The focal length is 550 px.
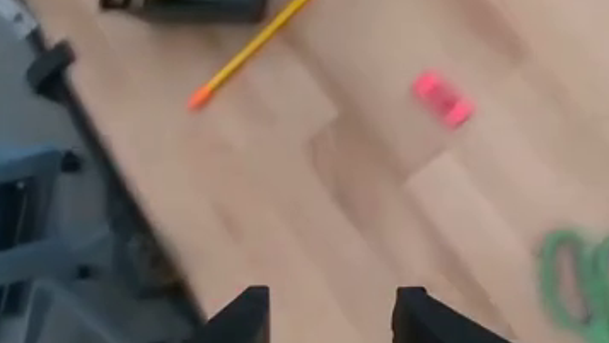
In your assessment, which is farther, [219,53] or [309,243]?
[219,53]

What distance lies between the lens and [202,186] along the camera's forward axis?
496mm

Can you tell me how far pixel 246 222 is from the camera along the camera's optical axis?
0.475m

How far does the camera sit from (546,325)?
0.387 m

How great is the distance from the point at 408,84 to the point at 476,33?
64 millimetres

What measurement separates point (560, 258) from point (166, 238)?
323mm

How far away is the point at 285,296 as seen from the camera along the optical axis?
45.1cm

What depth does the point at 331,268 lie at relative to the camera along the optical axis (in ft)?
1.456

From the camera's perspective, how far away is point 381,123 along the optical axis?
45.6 cm

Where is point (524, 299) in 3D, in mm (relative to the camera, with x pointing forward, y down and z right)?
(395, 92, 157)

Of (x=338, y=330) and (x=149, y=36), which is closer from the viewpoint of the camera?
(x=338, y=330)

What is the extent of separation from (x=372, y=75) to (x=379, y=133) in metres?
0.050

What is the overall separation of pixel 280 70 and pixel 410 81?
0.375 ft

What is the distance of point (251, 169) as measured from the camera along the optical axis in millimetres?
484

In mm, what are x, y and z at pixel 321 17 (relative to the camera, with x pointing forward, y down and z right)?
(493, -132, 14)

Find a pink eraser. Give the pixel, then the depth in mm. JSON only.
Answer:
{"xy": [442, 98], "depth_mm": 441}

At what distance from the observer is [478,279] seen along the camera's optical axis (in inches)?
16.05

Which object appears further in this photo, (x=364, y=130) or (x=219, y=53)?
(x=219, y=53)
